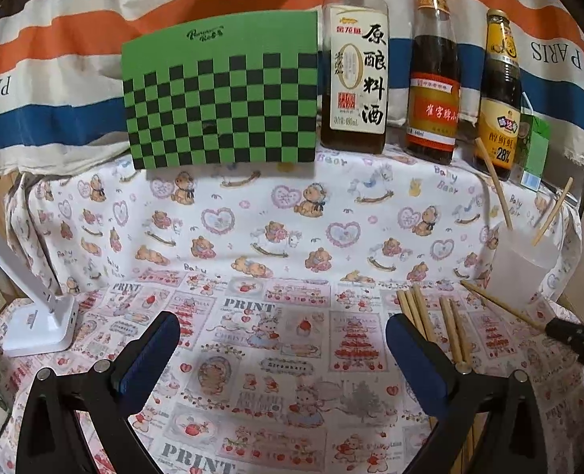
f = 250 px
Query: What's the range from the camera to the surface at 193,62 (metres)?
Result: That's 0.149 m.
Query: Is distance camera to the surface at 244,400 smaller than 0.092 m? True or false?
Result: False.
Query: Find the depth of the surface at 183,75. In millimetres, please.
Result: Roughly 154 mm.
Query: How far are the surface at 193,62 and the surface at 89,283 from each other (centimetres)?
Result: It comes to 38.9 cm.
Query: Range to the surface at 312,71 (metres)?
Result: About 0.156 m.
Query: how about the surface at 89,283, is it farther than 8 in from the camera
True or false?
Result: True.
